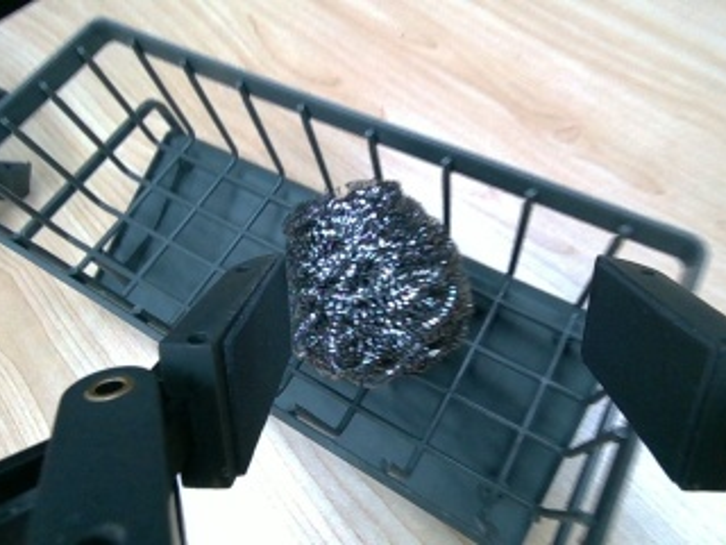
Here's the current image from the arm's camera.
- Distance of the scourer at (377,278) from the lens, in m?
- Roughly 0.131 m.
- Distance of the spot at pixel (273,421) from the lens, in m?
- Roughly 0.221 m.
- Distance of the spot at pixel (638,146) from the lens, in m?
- Roughly 0.252 m.
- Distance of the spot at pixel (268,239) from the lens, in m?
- Roughly 0.224 m.
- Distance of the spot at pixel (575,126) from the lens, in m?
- Roughly 0.264 m.
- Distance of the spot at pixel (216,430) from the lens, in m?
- Roughly 0.070 m.
